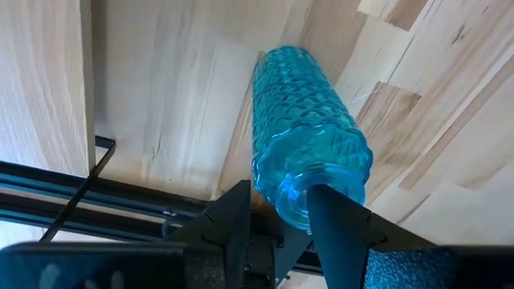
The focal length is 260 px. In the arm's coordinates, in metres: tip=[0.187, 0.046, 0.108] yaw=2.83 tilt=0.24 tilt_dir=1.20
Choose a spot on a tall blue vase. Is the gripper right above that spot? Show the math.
Tall blue vase: pixel (309, 161)
Going straight down, the gripper lands at: (282, 192)
Offset right in the picture ~ 0.009 m
Offset up in the picture ~ 0.019 m
Picture right, in the arm's axes = (cos(yaw), sin(yaw)) = (cos(2.83), sin(2.83)) = (-0.952, 0.307)
Picture up, in the arm's axes = (-sin(yaw), cos(yaw)) = (-0.307, -0.952)
Move = offset right * picture right + offset up * picture up = 0.009 * (-0.952, 0.307) + 0.019 * (-0.307, -0.952) = (-0.014, -0.015) m
Goal = tip + move = (0.187, 0.046) + (-0.014, -0.015) = (0.173, 0.031) m
Distance to move = sqrt((-0.014)**2 + (-0.015)**2) = 0.021 m
Lined up (within 0.02 m)? 0.021 >= 0.02, so no
